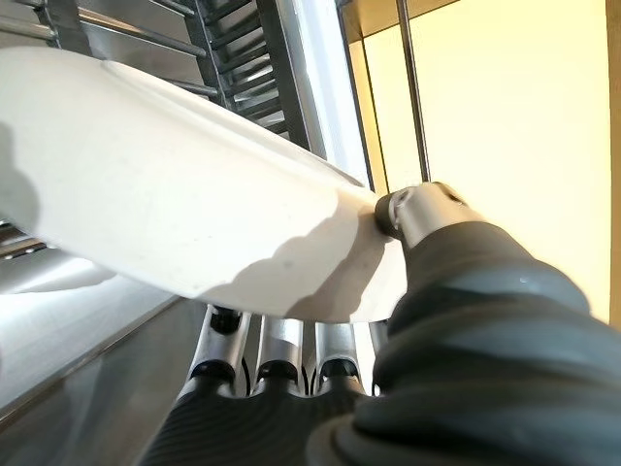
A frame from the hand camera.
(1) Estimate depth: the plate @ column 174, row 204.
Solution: 84 mm
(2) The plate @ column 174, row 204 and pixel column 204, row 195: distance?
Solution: 9 mm
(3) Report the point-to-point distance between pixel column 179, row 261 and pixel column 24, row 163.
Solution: 45 mm
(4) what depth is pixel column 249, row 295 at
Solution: 90 mm
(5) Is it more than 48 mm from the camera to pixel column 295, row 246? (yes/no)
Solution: Yes
